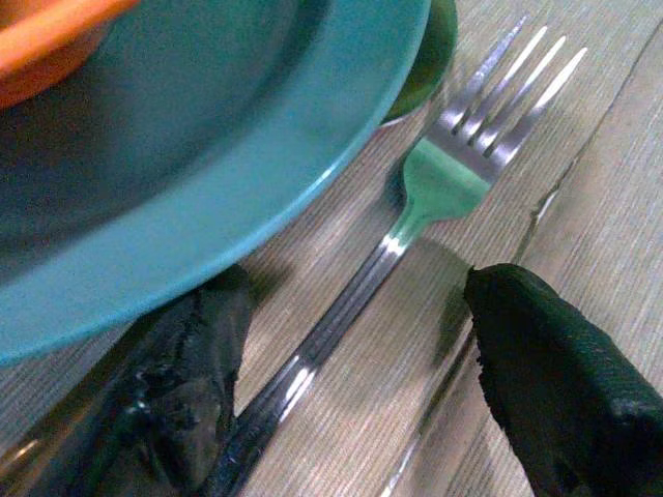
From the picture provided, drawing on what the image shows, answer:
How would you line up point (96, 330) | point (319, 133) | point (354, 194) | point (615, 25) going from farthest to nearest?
point (615, 25), point (354, 194), point (319, 133), point (96, 330)

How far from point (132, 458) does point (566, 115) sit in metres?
0.15

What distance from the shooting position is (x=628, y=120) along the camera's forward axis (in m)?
0.14

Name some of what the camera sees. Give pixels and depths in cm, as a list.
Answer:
- fork [435,186]: 11.6 cm

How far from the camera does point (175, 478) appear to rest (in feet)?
0.20

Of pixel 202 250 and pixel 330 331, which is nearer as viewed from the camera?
pixel 202 250

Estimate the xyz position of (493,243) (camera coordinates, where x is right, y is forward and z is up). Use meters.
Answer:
(0.045, 0.117, 0.000)

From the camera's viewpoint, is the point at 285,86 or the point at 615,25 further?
the point at 615,25

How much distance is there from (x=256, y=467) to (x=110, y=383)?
1.68 inches

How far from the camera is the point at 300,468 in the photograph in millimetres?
92

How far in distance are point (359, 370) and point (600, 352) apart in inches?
2.07

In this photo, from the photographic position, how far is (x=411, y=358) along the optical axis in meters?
0.10

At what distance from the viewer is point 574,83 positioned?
0.457ft

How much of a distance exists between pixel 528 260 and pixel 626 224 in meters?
0.04

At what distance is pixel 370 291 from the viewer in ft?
0.35

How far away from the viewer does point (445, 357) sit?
4.14 inches

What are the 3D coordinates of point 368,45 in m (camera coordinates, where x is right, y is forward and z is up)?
(0.008, 0.094, 0.044)

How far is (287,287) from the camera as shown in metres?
0.11
